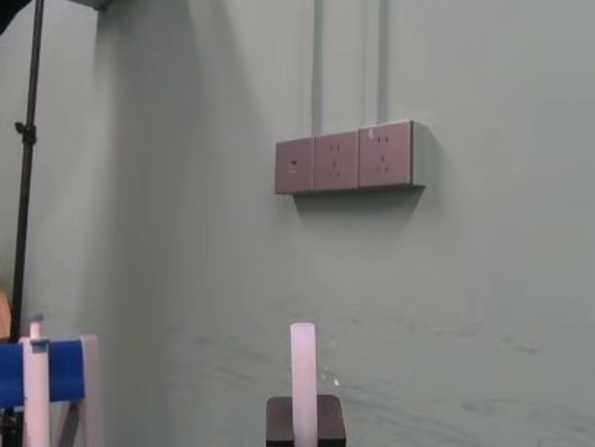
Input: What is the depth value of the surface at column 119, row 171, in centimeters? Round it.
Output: 139 cm
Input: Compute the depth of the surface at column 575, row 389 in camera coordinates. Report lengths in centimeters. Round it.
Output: 64 cm
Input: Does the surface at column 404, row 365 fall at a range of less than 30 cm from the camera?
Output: no
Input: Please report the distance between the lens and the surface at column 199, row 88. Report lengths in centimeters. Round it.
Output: 117 cm
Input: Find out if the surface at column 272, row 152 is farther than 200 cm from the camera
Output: no
